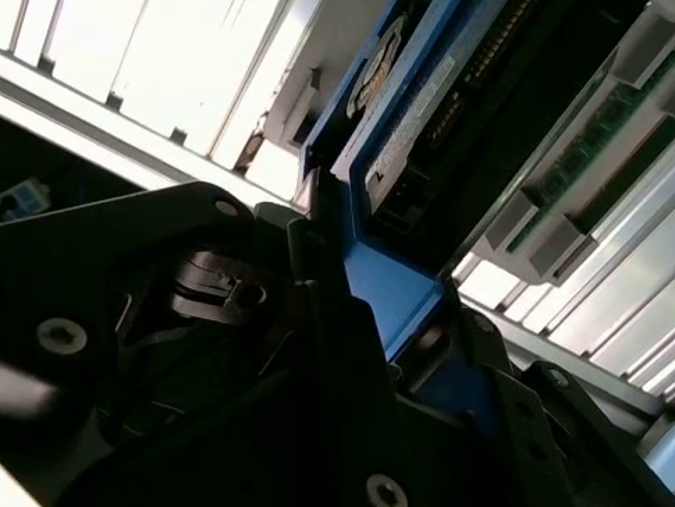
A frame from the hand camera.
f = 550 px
Prompt: How far would I have to move to get from the surface at (620, 184) to the surface at (525, 263) in a straight line? Answer in cm. Roughly is fine.
Response: about 7 centimeters

Prompt: What depth would a depth sensor at the camera report for the surface at (525, 263)? Answer in cm. Roughly is fine.
Response: about 35 centimeters

Prompt: Tell me how far into the scene the surface at (320, 53) sits, measured from the camera. Answer in cm. Roughly is fine.
Response: about 29 centimeters

Prompt: Which has the larger depth value, the surface at (561, 176) or the surface at (440, 329)?
Response: the surface at (561, 176)

Prompt: Which is farther from the spot the photo was taken from, the surface at (100, 159) or the surface at (68, 204)?
Response: the surface at (68, 204)

Prompt: Please give distance of the surface at (561, 176) from the surface at (68, 204). Answer in cm. Roughly is fine.
Response: about 116 centimeters

Prompt: Tell me how far it is between the surface at (100, 159) and the surface at (440, 329). Answer in cm. Roughly is fine.
Response: about 26 centimeters

